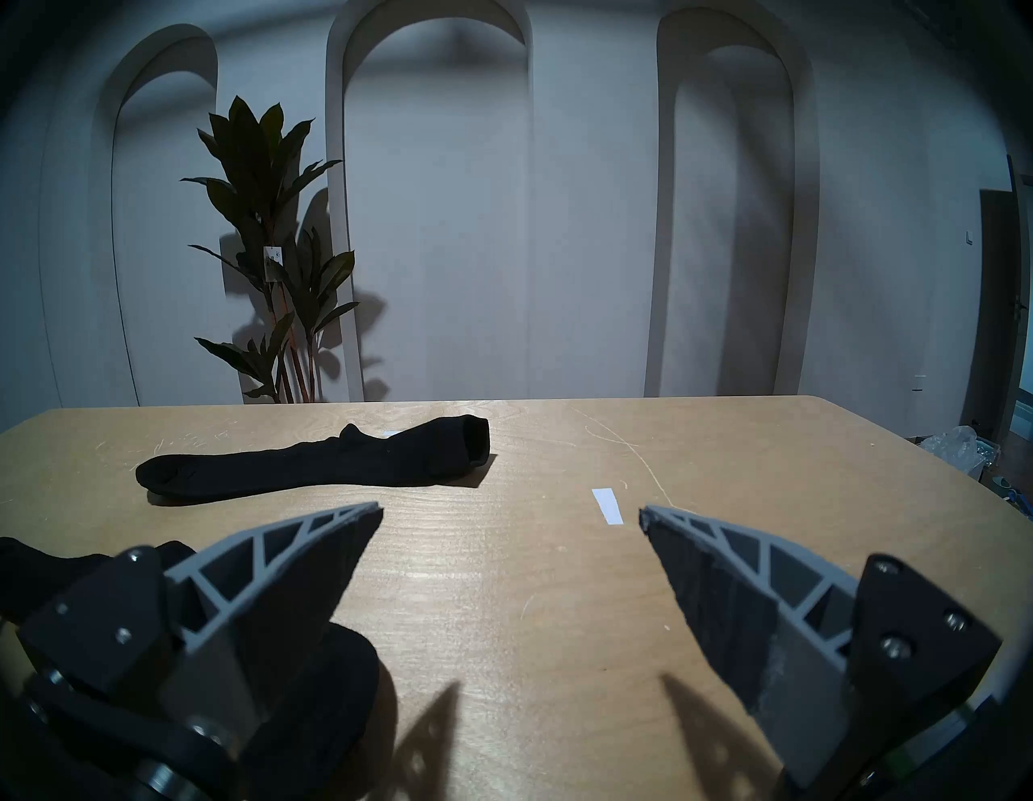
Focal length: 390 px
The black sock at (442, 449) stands 4.1 centimetres high.
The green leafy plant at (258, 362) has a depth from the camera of 137.1 centimetres.
